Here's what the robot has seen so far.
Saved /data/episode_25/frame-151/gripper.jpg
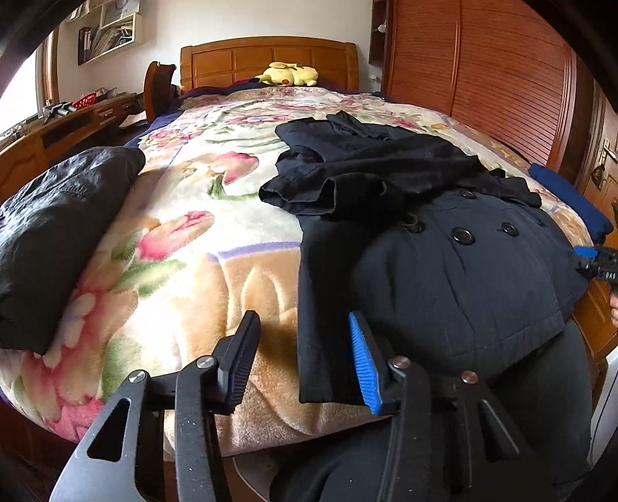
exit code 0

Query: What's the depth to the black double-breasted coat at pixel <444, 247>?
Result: It's 177 millimeters away.
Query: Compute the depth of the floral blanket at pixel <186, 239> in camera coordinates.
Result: Estimated at 194 millimeters.
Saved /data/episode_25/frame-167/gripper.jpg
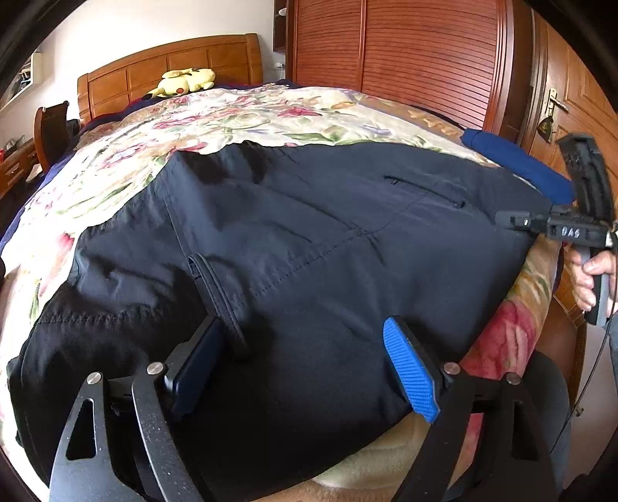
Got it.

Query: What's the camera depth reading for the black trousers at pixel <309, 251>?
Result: Close to 146 millimeters.
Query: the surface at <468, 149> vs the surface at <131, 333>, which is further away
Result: My answer is the surface at <468, 149>.
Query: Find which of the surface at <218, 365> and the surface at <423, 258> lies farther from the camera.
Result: My answer is the surface at <423, 258>.
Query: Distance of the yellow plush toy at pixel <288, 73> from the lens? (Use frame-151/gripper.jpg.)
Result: About 1314 millimeters from the camera.
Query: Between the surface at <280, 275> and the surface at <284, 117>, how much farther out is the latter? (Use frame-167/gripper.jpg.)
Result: by 459 millimeters
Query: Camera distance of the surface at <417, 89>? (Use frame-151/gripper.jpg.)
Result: It's 1146 millimeters away.
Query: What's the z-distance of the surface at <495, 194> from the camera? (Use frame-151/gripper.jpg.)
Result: 289 millimeters or so.
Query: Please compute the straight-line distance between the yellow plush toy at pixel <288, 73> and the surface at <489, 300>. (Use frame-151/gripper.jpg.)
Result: Approximately 1807 millimeters.
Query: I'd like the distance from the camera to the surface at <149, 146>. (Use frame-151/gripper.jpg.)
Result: The surface at <149, 146> sits about 507 millimeters away.
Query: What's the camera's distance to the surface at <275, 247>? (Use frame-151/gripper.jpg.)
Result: It's about 176 millimeters away.
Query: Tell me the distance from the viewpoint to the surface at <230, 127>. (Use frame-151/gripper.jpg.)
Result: 567 millimeters.
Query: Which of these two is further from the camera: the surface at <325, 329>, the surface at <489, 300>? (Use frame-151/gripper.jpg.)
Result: The surface at <489, 300> lies farther out.
